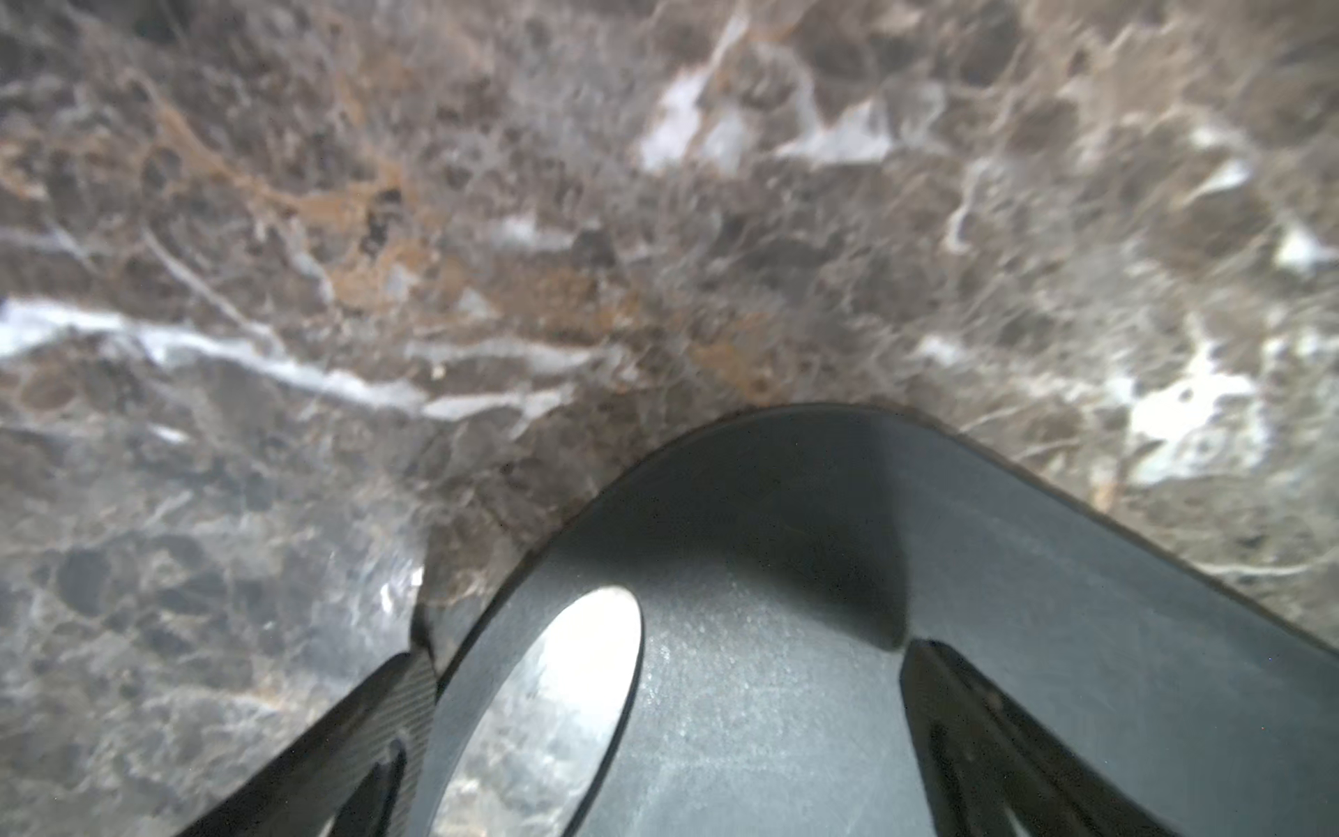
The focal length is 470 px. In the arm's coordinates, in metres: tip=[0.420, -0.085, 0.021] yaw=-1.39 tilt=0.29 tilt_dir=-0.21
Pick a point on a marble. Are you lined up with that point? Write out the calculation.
Marble: pixel (406, 254)
Going straight down, the gripper lands at: (660, 663)
Error right in the image ~ -0.044 m
Error up in the image ~ 0.077 m
Image right, in the arm's axes = (cos(yaw), sin(yaw)) = (cos(-1.39), sin(-1.39)) = (0.180, -0.984)
Image up, in the arm's axes = (-sin(yaw), cos(yaw)) = (0.984, 0.180)
Move = error right * image right + error up * image up = -0.044 * (0.180, -0.984) + 0.077 * (0.984, 0.180) = (0.068, 0.057) m
Goal = tip + move = (0.420, -0.085) + (0.068, 0.057) = (0.488, -0.028) m
Length of the move = sqrt(0.068**2 + 0.057**2) = 0.089 m
Lined up (within 0.02 m)? 0.089 >= 0.02, so no
